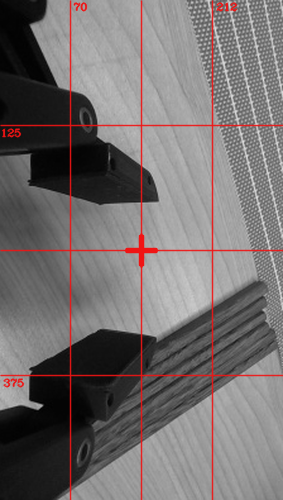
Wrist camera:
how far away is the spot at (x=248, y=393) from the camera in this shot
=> 6.7 in.
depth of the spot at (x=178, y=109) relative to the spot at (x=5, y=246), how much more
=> 0.9 in.
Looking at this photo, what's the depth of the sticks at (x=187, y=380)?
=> 5.6 in.
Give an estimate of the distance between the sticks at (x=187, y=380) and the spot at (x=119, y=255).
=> 3.0 in.
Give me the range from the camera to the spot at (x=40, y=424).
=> 2.6 in.
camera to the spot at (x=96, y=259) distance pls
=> 4.7 in.
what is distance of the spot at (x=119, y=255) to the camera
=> 4.9 in.
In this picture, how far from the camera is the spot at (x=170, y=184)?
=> 5.1 in.
